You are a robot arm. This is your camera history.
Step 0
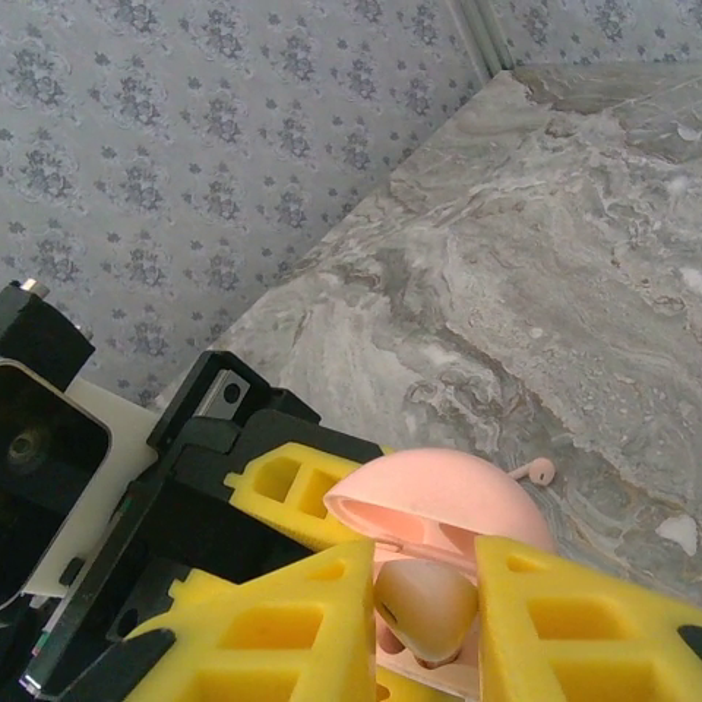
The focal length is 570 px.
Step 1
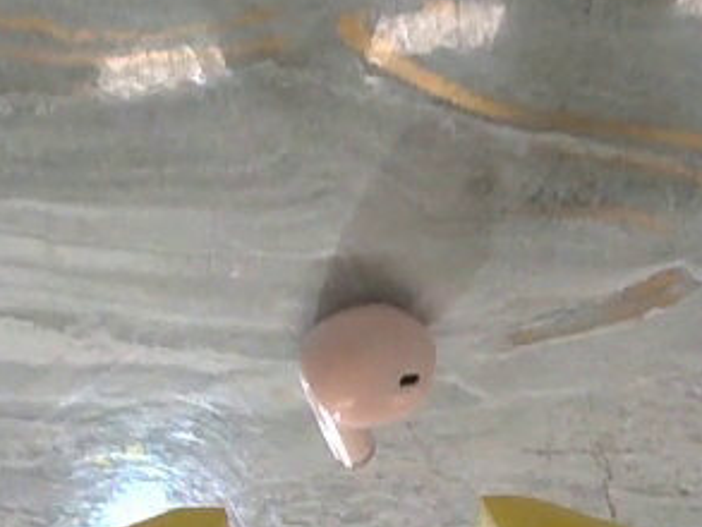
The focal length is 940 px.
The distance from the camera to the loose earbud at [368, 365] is 4.5 in.
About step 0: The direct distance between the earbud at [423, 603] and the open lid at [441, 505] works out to 0.7 in.
